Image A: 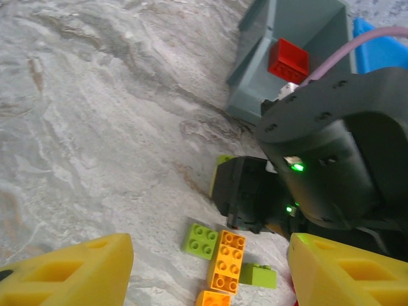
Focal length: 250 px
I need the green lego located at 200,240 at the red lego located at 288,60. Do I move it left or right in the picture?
right

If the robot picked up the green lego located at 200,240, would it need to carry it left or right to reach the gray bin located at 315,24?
right

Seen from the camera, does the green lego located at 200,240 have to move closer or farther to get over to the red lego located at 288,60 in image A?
farther

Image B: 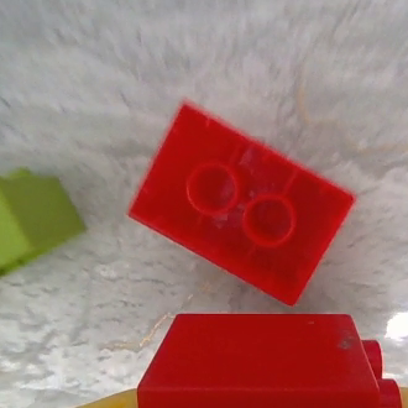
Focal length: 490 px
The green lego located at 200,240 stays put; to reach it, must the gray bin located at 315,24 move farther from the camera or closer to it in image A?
closer

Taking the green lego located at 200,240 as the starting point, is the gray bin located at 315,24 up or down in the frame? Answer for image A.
up

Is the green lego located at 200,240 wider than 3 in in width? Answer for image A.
no

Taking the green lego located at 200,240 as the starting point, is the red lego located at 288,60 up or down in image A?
up

